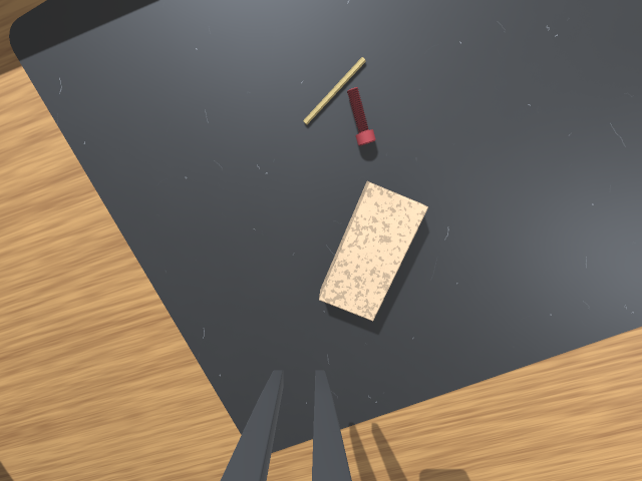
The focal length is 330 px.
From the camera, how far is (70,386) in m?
0.294

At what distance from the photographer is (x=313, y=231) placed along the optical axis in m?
0.249

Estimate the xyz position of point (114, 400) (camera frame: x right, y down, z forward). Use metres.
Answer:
(-0.183, 0.142, 0.295)

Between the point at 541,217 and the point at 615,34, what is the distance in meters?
0.121

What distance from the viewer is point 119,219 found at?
254mm

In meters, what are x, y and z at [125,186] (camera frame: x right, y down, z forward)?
(-0.145, -0.040, 0.248)

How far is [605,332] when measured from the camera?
25.6 cm

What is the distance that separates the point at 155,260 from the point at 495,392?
0.295 meters

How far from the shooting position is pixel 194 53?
0.735 ft

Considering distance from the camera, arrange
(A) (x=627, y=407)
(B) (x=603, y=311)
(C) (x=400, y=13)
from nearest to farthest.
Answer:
(C) (x=400, y=13) < (B) (x=603, y=311) < (A) (x=627, y=407)

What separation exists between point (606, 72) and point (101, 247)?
378 millimetres

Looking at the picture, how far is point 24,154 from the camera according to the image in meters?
0.248

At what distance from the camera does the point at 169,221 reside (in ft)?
0.828

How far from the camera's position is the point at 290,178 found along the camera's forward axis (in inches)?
9.47

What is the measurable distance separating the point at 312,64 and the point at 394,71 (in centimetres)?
5.5

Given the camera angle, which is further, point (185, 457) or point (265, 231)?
point (185, 457)

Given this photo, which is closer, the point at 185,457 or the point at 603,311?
the point at 603,311

